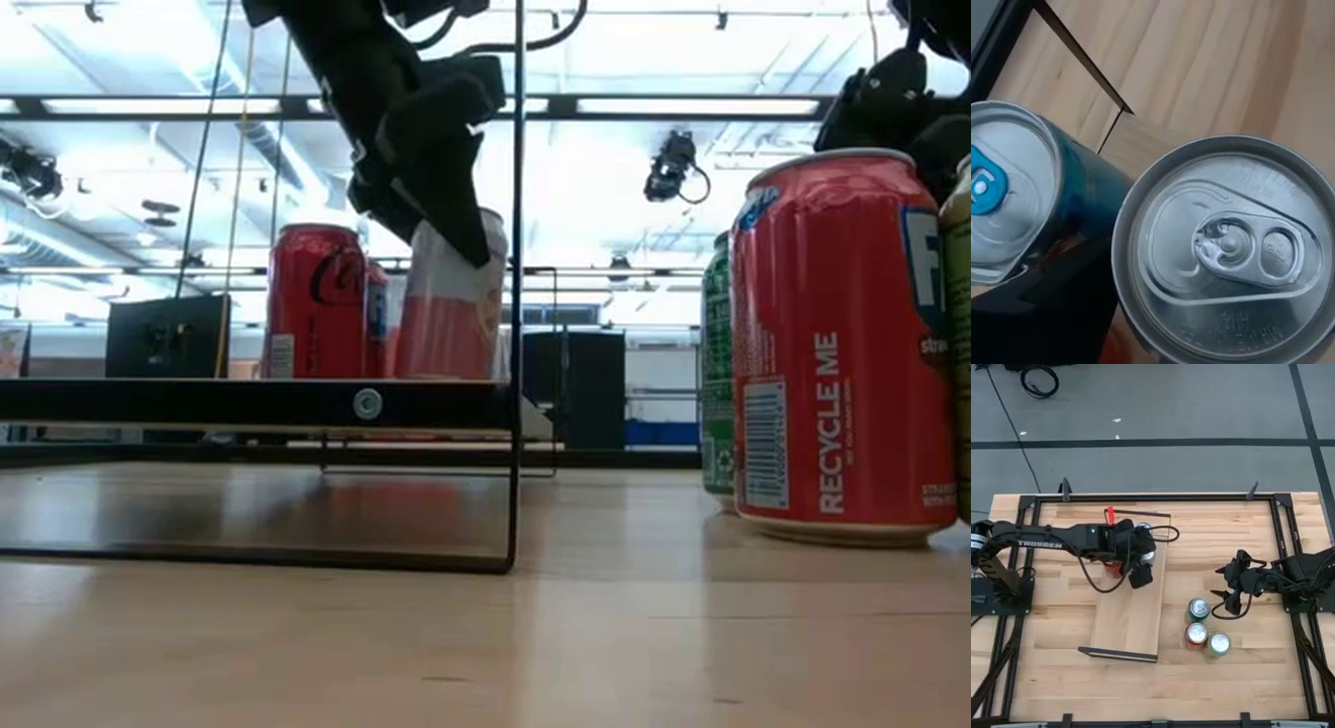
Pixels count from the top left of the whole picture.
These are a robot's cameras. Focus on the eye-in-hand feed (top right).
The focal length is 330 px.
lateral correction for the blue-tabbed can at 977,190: Left 70 mm.
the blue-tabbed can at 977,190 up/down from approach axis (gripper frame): Up 24 mm.
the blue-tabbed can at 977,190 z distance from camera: 87 mm.
